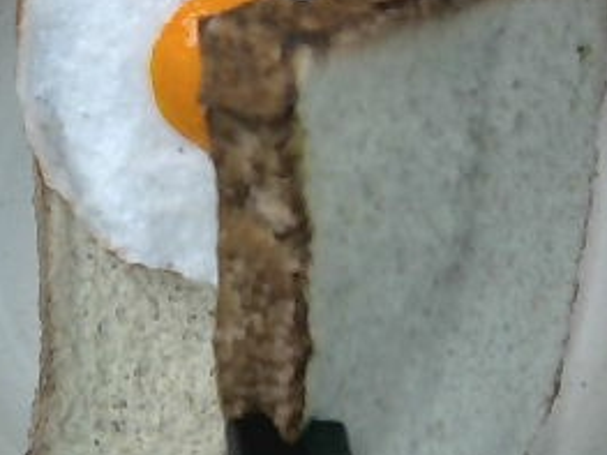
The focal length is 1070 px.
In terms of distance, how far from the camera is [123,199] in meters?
0.218

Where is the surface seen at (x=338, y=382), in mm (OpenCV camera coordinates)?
(5, 22, 161)

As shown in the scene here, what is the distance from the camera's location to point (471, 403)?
20.1 centimetres

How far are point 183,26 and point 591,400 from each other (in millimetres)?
131

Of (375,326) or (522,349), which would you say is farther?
(522,349)

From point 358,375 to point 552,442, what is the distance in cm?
11.4

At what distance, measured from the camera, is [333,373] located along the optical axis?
0.160 m

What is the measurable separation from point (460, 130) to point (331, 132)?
0.034 metres

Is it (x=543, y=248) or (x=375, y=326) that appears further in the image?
(x=543, y=248)

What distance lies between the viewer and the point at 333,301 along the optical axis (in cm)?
15.5

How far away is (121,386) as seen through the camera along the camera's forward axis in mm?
236

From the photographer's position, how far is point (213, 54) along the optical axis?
0.477 feet

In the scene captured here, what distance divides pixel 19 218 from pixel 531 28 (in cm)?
11.7

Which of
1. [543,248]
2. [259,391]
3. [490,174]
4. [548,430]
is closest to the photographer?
[259,391]

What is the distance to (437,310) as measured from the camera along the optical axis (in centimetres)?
18.2

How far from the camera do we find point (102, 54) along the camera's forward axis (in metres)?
0.210

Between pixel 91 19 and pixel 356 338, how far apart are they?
89 mm

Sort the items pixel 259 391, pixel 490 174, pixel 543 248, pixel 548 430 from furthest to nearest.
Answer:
pixel 548 430 > pixel 543 248 > pixel 490 174 > pixel 259 391

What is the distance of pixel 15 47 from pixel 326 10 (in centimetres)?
9.7

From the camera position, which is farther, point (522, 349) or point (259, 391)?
point (522, 349)

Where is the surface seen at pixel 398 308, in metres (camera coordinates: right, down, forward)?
(0.014, 0.012, 0.171)

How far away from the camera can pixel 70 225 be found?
0.734 ft

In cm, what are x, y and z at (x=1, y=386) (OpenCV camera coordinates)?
(-6.7, 3.5, 24.0)
